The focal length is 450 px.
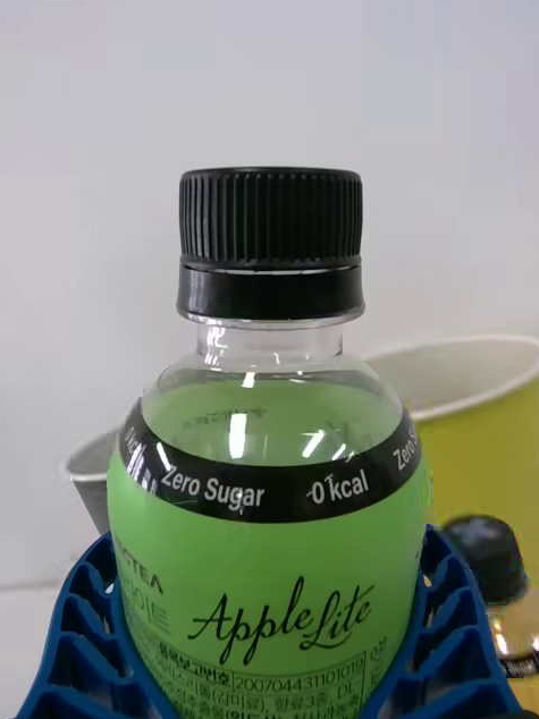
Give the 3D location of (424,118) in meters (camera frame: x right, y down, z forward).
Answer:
(0.130, -0.201, 0.370)

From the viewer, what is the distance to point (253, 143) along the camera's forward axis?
1.297 feet

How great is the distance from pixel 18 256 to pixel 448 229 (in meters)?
0.419

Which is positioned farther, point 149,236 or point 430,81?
point 149,236

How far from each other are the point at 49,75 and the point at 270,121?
208 mm

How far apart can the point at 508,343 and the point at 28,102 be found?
1.572 ft

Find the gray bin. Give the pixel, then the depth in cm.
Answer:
[85,481], 35.2 cm

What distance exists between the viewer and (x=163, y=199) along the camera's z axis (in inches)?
16.51

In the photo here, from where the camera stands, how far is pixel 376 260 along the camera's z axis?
407 millimetres

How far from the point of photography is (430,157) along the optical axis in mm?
376

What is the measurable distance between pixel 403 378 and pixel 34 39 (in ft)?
1.479

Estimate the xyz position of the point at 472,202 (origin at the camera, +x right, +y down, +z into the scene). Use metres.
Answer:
(0.173, -0.134, 0.378)

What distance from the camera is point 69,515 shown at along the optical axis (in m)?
0.550

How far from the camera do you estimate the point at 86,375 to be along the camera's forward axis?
19.34 inches

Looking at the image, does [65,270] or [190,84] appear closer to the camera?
[190,84]

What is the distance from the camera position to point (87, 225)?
17.17 inches

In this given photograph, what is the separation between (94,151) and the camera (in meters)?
0.415

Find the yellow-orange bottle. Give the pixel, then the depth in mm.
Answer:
[486,550], 175 mm

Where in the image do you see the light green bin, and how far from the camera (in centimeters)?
(480, 434), 26.8 centimeters
